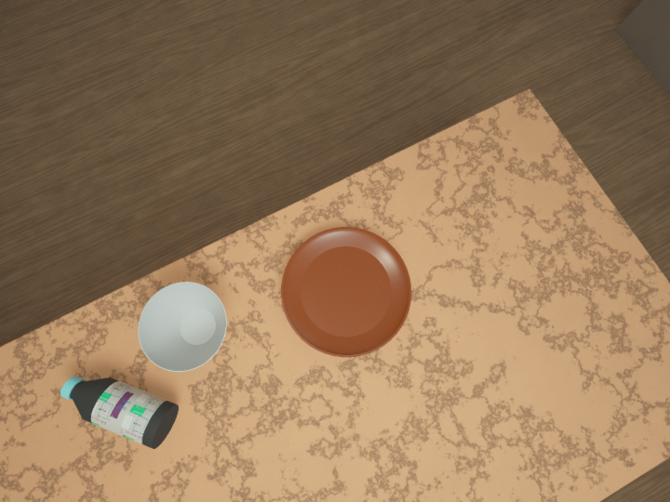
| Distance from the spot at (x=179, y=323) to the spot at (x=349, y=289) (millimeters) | 269 |
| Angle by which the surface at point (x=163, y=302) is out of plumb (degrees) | 28 |
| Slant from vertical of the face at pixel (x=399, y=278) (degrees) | 68 |
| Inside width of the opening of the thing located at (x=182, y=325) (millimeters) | 121 |
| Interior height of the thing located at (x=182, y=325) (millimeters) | 59 |
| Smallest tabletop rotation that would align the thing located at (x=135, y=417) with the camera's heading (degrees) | 70 |
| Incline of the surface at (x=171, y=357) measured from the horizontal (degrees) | 61 |
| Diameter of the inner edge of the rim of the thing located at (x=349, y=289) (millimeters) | 196 |
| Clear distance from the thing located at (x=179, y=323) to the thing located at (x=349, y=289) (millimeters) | 86 |
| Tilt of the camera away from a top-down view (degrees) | 12 |
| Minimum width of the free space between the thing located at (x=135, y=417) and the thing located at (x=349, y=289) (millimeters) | 193 |
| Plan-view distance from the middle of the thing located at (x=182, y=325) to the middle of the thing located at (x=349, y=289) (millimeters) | 237 |
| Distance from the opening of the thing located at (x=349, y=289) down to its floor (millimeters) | 11 |
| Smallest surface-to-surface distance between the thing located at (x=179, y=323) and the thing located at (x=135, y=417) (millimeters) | 52 |
